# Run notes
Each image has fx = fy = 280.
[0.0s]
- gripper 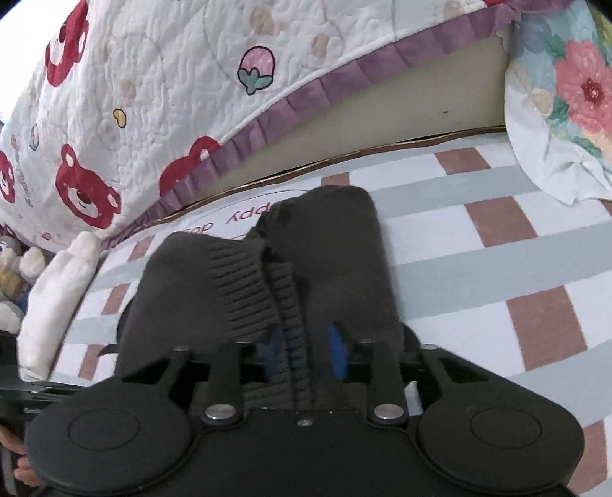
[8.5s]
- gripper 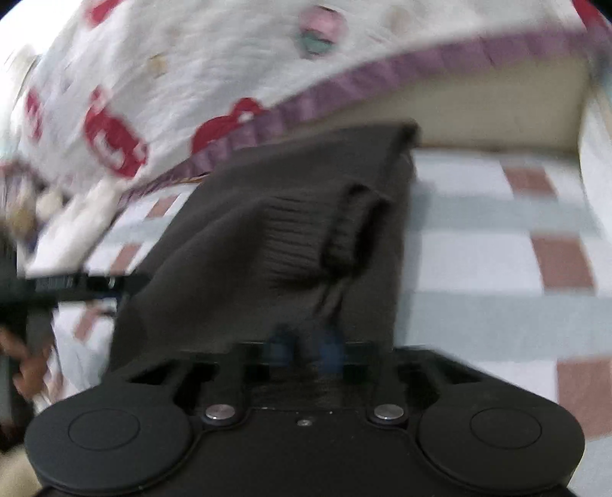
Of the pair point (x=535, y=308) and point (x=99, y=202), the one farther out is point (x=99, y=202).
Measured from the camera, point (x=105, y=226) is 53 cm away.
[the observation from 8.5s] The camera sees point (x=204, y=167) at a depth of 51 cm.
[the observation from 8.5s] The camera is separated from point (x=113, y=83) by 38 cm.
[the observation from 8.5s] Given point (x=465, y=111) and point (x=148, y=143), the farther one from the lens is point (x=148, y=143).
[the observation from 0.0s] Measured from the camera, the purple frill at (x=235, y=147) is 44 cm away.
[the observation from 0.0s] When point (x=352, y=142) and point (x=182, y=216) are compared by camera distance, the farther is point (x=182, y=216).
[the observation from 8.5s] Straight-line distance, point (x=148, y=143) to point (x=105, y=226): 21 cm.
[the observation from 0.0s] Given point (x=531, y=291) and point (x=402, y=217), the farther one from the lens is point (x=402, y=217).
